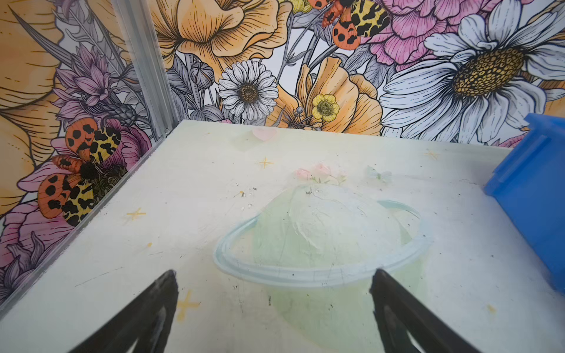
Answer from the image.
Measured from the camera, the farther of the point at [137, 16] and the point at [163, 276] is the point at [137, 16].
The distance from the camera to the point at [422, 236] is 25 cm.
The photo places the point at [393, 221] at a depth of 27 cm.
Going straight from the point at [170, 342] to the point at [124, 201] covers 19 cm.
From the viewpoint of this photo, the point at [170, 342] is 17 cm away.
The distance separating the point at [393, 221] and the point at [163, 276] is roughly 28 cm.
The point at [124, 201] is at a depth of 28 cm.
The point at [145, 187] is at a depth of 30 cm.
